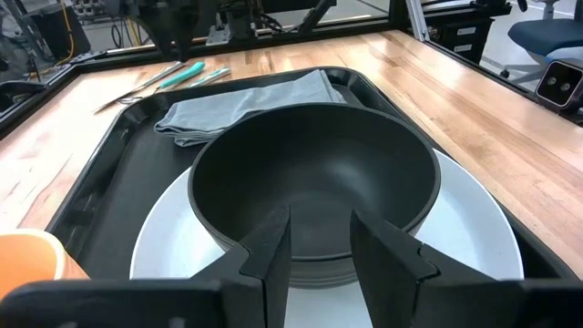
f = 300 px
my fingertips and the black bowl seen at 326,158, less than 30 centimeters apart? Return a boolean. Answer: True
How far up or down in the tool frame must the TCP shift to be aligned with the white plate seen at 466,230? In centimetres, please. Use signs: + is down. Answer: +5.9
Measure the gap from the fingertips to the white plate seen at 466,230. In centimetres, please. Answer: 15.2
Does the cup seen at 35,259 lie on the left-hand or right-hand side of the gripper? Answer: left
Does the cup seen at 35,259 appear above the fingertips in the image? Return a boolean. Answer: False
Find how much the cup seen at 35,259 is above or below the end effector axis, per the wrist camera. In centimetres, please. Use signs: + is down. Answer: +3.8
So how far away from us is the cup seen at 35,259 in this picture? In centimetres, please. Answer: 14.6
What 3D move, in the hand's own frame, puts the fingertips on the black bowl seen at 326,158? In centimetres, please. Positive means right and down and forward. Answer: [+1.7, +2.4, +14.2]
